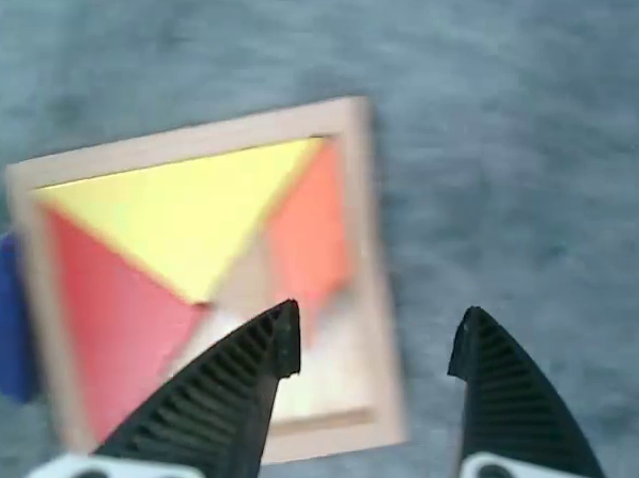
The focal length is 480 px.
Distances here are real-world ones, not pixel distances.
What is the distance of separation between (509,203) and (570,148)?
27 mm

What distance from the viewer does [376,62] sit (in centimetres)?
16.7

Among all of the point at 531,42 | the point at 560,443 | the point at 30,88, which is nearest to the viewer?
the point at 560,443

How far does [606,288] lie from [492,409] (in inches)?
4.10

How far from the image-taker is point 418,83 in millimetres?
166

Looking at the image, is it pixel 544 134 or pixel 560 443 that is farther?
pixel 544 134

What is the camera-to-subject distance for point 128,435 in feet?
0.271

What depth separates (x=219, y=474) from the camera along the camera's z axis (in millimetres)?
77

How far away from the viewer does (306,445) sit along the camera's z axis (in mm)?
179

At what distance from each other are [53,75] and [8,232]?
0.063 m

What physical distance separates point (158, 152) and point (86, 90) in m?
0.038

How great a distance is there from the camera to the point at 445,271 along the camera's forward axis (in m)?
0.173

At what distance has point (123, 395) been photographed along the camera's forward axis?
190 millimetres

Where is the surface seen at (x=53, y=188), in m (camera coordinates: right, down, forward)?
(-0.098, -0.019, 0.180)

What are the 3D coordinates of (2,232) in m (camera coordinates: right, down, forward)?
(-0.124, -0.003, 0.191)

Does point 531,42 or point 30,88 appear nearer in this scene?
point 531,42

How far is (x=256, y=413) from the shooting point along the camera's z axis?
0.313ft

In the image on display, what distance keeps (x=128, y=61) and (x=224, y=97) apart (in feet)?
0.124

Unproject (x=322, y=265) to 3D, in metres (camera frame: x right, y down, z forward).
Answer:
(0.001, 0.009, 0.173)

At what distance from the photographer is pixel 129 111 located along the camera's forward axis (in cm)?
17.9

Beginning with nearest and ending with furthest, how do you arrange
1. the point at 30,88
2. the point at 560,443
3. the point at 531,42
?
1. the point at 560,443
2. the point at 531,42
3. the point at 30,88

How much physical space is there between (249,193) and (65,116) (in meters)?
0.076

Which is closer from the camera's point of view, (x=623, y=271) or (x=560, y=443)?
(x=560, y=443)
